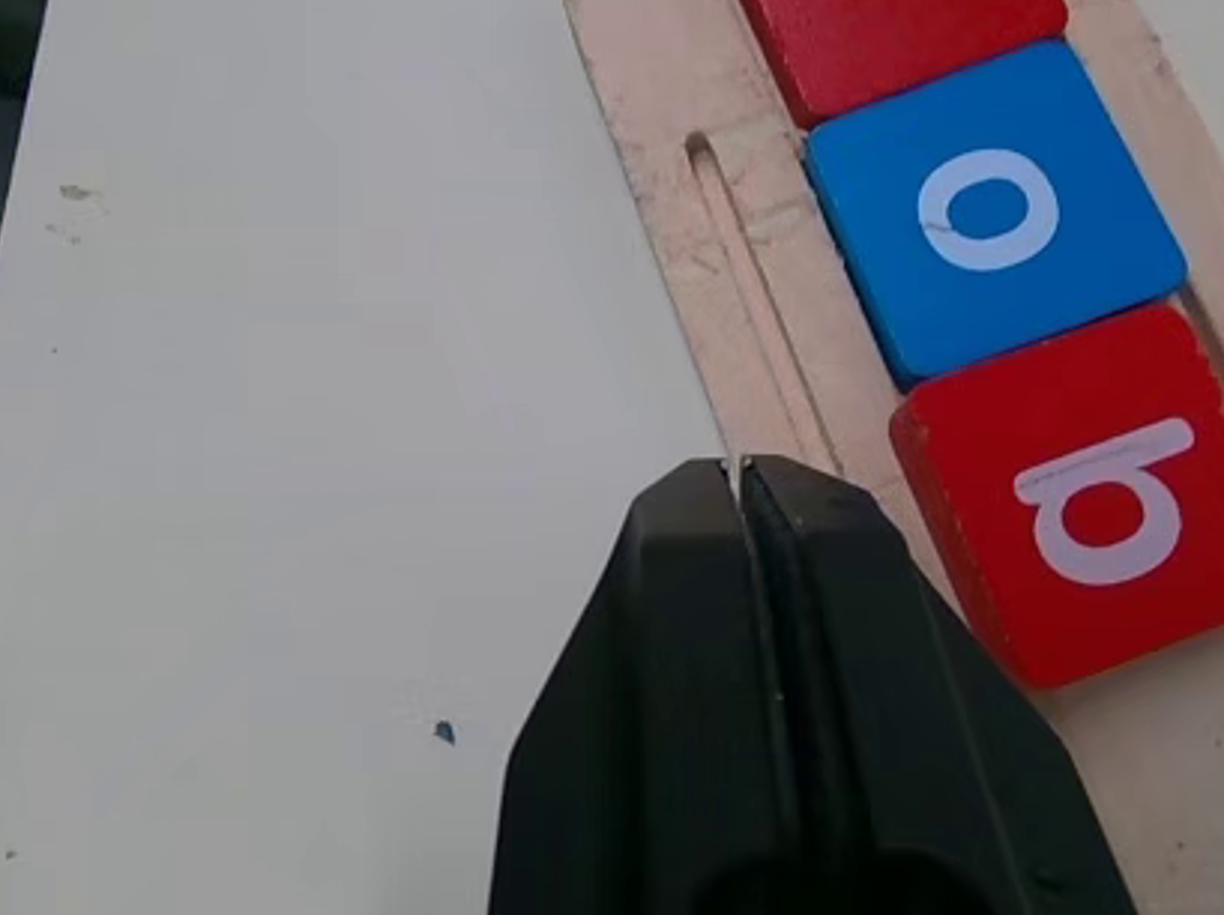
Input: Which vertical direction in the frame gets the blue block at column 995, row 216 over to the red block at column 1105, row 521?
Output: down
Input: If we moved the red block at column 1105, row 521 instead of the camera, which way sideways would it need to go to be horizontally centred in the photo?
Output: left
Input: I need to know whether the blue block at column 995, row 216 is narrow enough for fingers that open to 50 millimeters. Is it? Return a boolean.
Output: true
